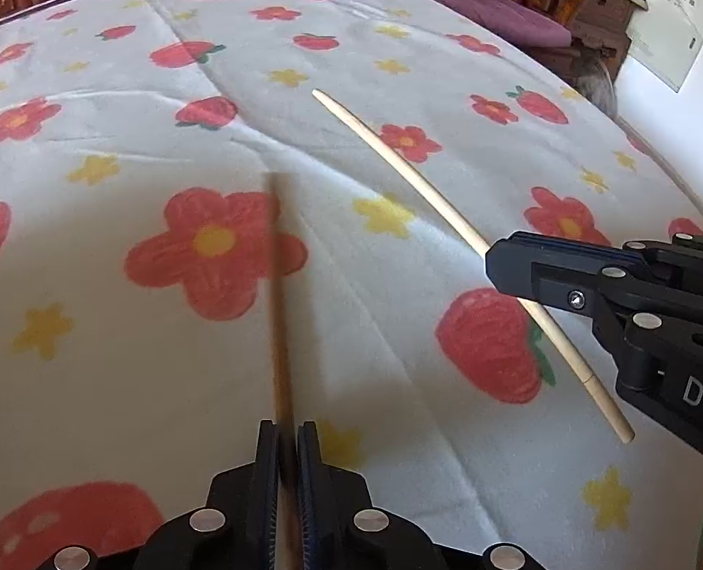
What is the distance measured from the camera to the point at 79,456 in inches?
4.25

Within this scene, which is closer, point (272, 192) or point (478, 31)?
point (272, 192)

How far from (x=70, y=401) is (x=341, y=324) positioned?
98 mm

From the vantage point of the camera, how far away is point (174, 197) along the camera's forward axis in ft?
0.585

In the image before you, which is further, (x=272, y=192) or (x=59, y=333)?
(x=272, y=192)

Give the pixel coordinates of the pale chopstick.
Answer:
[403,170]

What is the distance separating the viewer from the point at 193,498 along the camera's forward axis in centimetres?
10.9

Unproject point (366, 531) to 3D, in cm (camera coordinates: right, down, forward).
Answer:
(0.4, 4.5, 7.2)

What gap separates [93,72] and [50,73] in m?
0.045

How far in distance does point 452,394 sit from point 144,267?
0.403 feet

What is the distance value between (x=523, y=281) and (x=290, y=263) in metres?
0.085

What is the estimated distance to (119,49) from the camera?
0.893 feet

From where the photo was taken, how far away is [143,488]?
0.107 m

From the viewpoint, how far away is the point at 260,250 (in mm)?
168

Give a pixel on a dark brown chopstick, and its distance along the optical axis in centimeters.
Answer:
[280,298], 15.6 centimeters

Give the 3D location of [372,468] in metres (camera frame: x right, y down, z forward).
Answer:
(0.007, 0.055, 0.125)

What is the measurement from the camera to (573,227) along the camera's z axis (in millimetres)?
216

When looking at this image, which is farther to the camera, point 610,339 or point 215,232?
point 215,232

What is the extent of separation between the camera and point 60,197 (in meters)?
0.170
